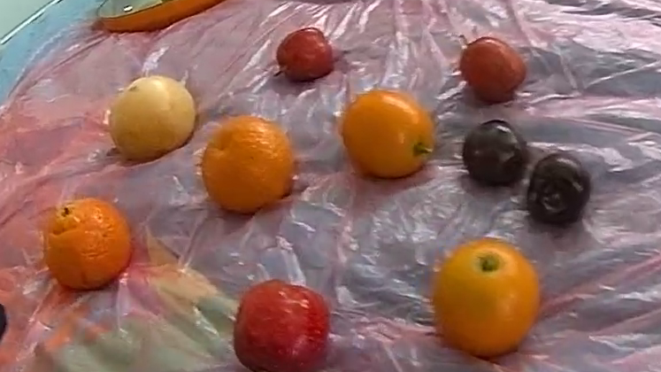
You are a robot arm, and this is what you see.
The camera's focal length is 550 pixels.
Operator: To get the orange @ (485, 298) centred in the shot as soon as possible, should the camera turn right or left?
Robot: right
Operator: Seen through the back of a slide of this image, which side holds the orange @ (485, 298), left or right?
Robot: left
